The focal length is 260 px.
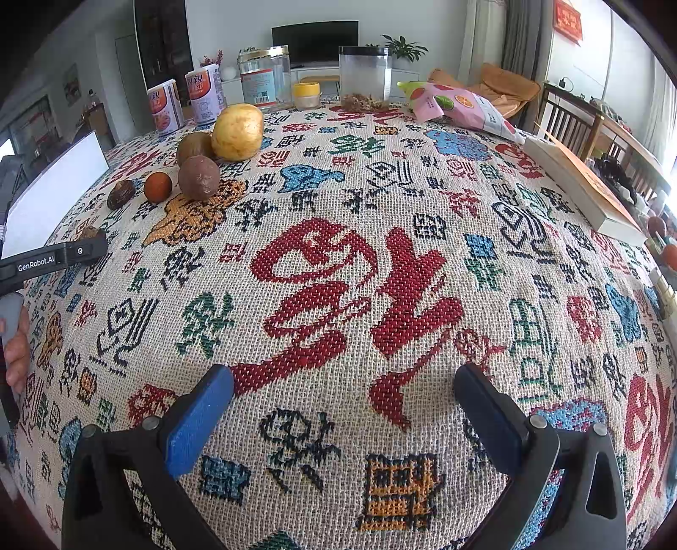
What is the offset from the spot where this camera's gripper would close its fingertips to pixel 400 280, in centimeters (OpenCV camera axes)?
(3.1, -4.2, 1.2)

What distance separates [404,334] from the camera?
122 mm

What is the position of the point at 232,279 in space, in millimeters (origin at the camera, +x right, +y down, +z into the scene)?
(-65, -7, 144)

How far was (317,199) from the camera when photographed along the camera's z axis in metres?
0.175

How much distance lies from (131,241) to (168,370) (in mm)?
146

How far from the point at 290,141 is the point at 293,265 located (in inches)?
7.97

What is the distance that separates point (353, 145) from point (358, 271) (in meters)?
0.185

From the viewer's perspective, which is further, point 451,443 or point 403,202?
point 403,202

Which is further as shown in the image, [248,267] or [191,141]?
[191,141]

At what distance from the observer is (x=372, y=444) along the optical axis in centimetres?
9.2

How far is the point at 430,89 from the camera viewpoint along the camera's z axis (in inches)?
11.49

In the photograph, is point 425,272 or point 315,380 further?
point 425,272

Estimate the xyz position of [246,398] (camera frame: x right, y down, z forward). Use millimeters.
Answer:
(-42, 47, 103)

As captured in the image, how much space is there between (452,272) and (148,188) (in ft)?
0.896

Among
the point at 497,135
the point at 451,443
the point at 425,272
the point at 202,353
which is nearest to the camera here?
the point at 451,443

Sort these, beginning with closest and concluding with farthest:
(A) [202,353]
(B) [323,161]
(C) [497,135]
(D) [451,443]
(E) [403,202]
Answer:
1. (D) [451,443]
2. (A) [202,353]
3. (E) [403,202]
4. (B) [323,161]
5. (C) [497,135]

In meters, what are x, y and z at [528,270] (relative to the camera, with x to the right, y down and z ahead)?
(0.128, -0.014, 0.146)

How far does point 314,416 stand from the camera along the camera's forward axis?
10.0 cm

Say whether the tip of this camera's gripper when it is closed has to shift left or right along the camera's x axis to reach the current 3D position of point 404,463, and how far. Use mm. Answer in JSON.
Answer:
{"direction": "right", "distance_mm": 24}

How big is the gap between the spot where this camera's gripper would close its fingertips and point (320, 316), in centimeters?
2.7

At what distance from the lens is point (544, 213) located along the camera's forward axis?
0.617 ft

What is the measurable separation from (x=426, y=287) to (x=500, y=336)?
0.162 feet

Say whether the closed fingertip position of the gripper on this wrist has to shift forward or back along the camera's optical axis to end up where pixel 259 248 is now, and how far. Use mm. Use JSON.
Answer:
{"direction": "forward", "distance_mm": 28}

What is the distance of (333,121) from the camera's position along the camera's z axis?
31.3 cm

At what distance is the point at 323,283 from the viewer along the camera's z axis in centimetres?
14.1

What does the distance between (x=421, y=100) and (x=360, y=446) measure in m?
0.410

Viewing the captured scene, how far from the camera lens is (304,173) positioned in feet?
0.700
